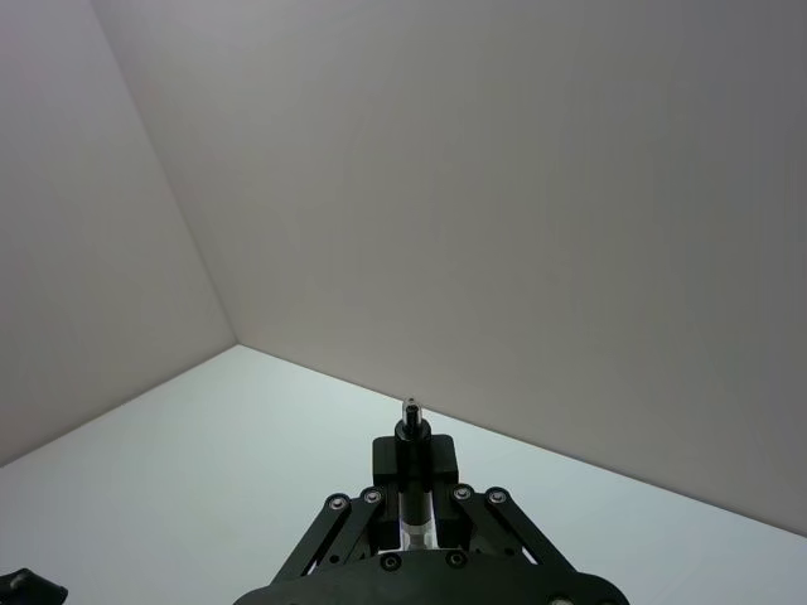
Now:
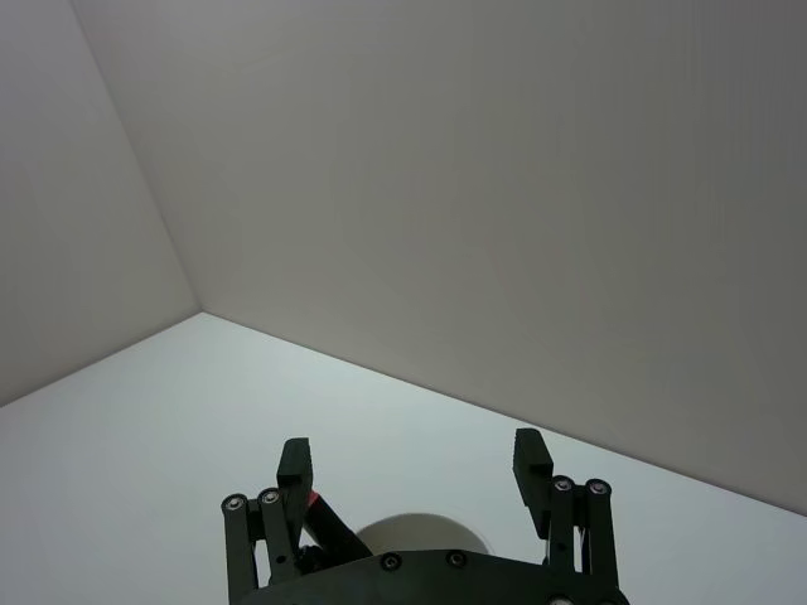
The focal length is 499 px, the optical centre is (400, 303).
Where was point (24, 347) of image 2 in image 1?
[76, 382]
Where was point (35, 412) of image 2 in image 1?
[88, 444]
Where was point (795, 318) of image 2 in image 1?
out of view
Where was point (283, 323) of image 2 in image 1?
[317, 352]
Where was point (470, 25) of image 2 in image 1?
[486, 78]
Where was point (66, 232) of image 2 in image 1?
[113, 273]
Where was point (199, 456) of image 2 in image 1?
[243, 485]
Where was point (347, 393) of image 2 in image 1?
[381, 420]
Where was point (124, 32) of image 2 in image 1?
[164, 88]
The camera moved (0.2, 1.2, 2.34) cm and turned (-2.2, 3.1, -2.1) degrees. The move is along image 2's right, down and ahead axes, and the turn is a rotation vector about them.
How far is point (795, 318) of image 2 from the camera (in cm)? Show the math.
In image 1: out of view, so can't triangulate
Estimated depth ≈ 27.3 cm
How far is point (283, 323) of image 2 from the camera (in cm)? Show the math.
In image 1: (317, 352)
Lens distortion: small
Corrected for the turn = (317, 352) rotated by (2.2, -3.1, 2.1) degrees = (288, 330)
Shift in y = 330 - 323 = 7 px, too small to triangulate
Estimated depth ≈ 74.3 cm
